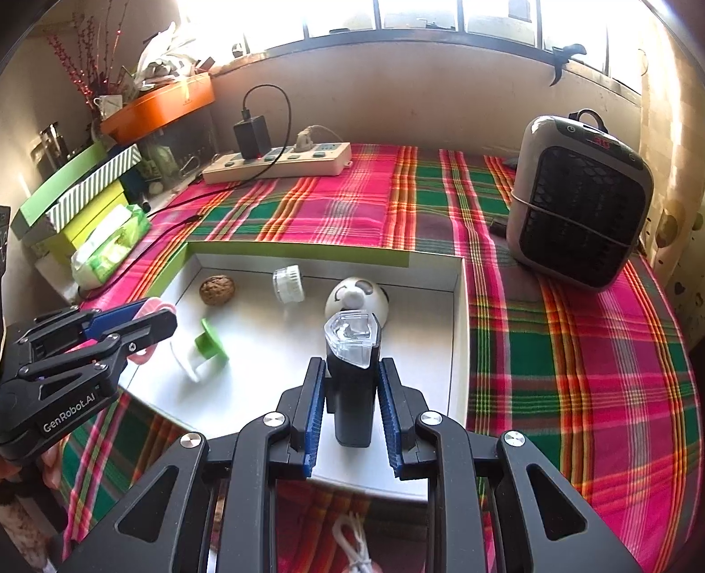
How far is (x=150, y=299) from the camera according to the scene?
6.05 inches

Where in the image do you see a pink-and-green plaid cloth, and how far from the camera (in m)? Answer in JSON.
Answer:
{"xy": [575, 354], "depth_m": 0.149}

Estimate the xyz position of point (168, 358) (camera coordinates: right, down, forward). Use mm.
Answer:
(-147, 56, 181)

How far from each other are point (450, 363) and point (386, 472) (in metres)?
0.077

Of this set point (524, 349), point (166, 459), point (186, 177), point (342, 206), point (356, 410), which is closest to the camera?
point (166, 459)

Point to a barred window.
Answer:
[440, 15]

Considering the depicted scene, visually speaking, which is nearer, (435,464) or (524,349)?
(435,464)

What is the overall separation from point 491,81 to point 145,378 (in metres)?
0.590

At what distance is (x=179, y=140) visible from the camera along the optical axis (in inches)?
17.01

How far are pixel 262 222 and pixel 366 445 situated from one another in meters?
0.251

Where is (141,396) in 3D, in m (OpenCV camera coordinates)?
(-0.165, 0.085, 0.157)

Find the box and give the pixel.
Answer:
(458, 336)

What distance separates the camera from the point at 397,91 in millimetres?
388

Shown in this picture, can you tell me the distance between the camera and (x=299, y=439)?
0.069m

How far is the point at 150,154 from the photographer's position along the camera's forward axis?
404 mm

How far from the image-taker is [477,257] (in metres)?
0.226

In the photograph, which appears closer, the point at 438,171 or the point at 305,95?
the point at 438,171

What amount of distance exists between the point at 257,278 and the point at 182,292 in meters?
0.079

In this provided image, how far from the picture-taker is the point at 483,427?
131 mm

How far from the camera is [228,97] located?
0.456m
